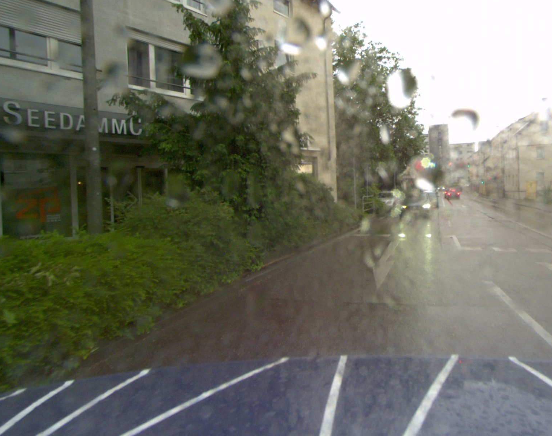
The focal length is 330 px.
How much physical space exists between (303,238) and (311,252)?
666mm

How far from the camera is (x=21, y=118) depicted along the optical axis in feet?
25.4

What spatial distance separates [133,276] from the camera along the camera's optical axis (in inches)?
166

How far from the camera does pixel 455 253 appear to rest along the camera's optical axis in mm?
8019

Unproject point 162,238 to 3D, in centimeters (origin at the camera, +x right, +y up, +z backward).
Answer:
(-153, -28, -521)

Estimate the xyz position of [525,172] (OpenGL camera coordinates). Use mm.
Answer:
(27811, 4918, -31428)

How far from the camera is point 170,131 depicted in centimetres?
738

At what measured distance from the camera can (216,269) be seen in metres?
5.46

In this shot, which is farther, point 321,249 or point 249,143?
point 321,249

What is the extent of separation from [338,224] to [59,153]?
8.28 meters

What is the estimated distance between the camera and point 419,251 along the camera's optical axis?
845 cm

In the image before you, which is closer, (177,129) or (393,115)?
(177,129)

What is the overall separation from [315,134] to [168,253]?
12949 mm

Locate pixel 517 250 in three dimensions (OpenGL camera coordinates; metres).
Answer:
(6.73, -0.94, -8.05)

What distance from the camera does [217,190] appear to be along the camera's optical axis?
6240 millimetres

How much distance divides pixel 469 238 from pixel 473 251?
2308 mm

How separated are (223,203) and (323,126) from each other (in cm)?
1216

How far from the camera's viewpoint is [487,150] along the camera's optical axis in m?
57.4

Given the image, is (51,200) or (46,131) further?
(51,200)

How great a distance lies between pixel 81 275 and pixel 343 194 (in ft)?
62.1

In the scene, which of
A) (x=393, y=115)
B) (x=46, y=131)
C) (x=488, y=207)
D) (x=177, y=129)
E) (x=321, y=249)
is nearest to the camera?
(x=177, y=129)

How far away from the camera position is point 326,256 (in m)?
8.65

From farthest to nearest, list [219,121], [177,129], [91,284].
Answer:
[177,129] > [219,121] > [91,284]
